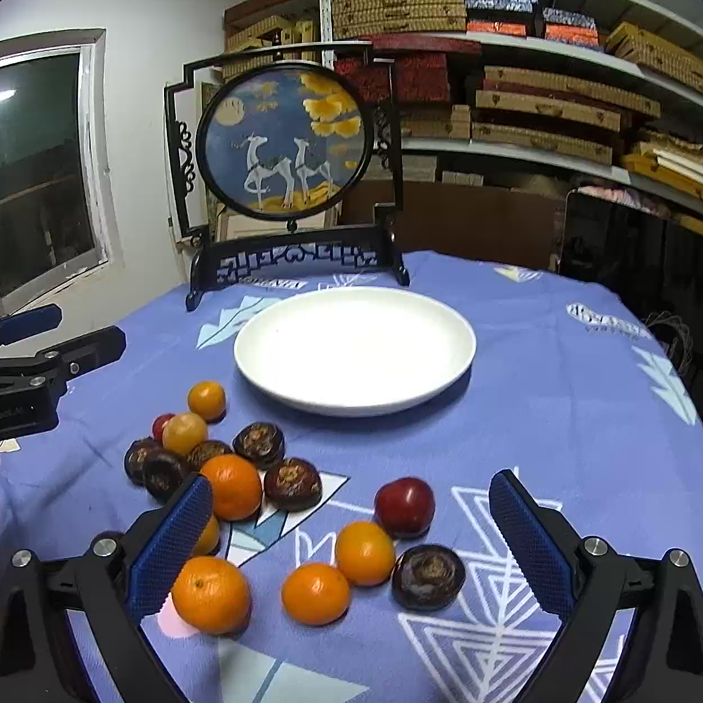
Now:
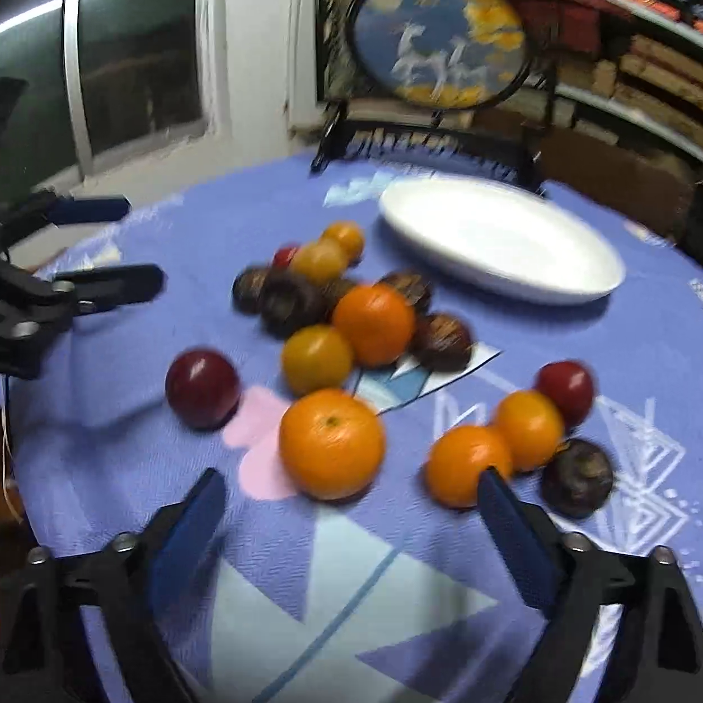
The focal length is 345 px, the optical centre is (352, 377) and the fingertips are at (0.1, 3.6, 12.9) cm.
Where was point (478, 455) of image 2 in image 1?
[317, 589]
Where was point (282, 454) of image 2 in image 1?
[176, 608]
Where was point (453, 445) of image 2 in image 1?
[296, 583]
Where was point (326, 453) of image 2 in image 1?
[200, 607]
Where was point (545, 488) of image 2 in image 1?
[395, 595]
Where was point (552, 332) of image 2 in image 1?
[408, 435]
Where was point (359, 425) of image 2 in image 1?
[222, 581]
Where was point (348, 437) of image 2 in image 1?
[213, 592]
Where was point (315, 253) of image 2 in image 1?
[177, 430]
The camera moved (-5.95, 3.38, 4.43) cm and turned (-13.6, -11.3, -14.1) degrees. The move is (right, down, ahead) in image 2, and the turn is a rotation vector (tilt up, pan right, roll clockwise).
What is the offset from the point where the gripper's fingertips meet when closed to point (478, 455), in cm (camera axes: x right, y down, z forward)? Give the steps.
In image 1: (317, 589)
Lens distortion: too large to triangulate
Estimated depth ≈ 13.1 cm
Right of the camera ≈ 5.1 cm
Down from the camera ≈ 3.2 cm
Offset = (right, down, depth) - fingertips = (5.1, 3.2, 13.1) - (0.1, 3.6, 12.9) = (5.0, -0.4, 0.2) cm
Between the fingers? maybe
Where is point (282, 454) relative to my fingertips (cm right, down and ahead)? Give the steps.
In image 1: (176, 608)
Lens distortion: too large to triangulate
Estimated depth ≈ 13.6 cm
Right of the camera ≈ -2.9 cm
Down from the camera ≈ 3.2 cm
Offset = (right, down, depth) - fingertips = (-2.9, 3.2, 13.6) - (0.1, 3.6, 12.9) = (-3.0, -0.4, 0.7) cm
Between the fingers? maybe
